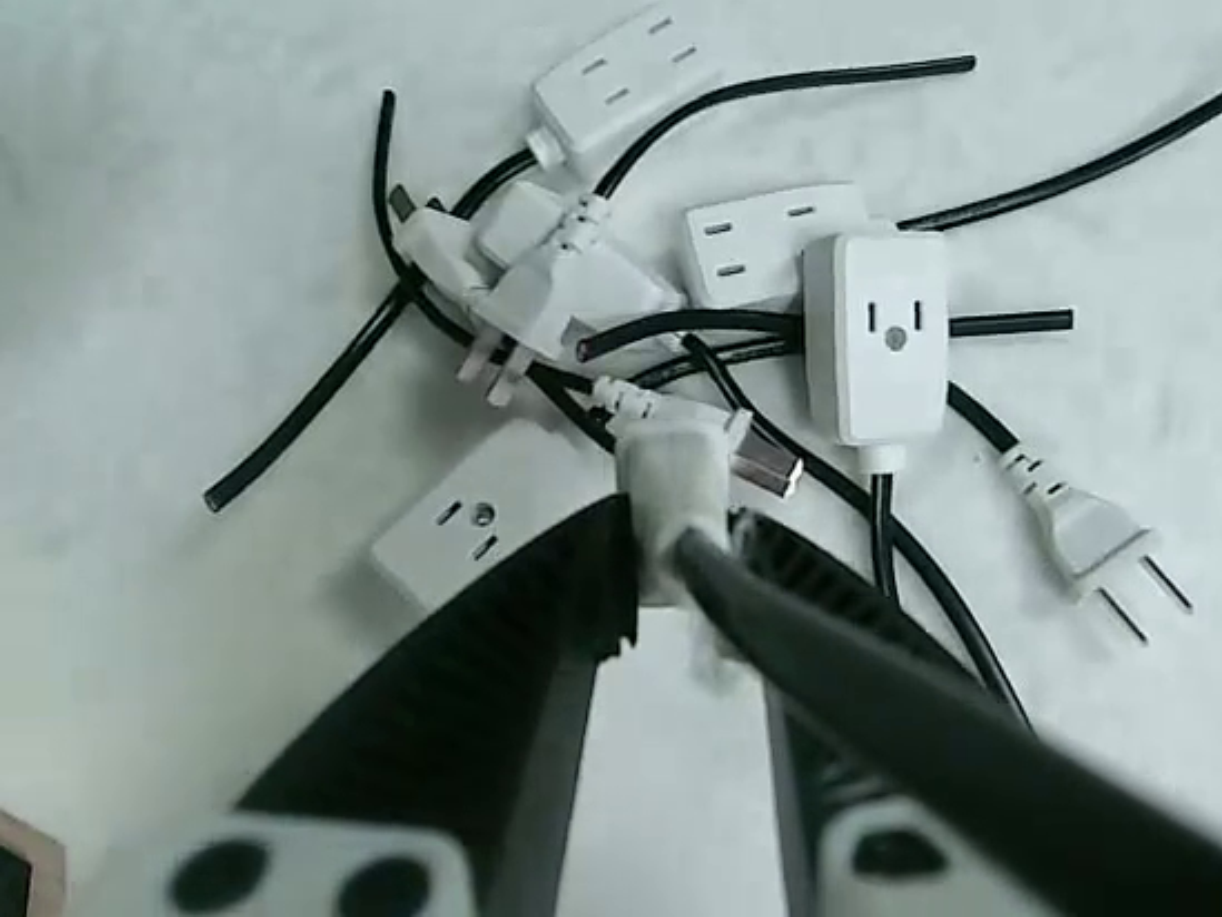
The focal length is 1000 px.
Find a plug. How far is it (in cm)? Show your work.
Position in the image: (1096, 544)
Endpoints: (1051, 564), (1127, 513)
Apparent size = √((1127 − 1051)² + (564 − 513)²) = 92 px
Physical size ≈ 2.2 cm
Distance = focal length × physical size / apparent size = 1000 × 2.2 / 92 = 23.9 cm
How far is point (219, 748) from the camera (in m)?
0.230
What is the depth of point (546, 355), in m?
0.241
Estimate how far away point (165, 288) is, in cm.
26.9
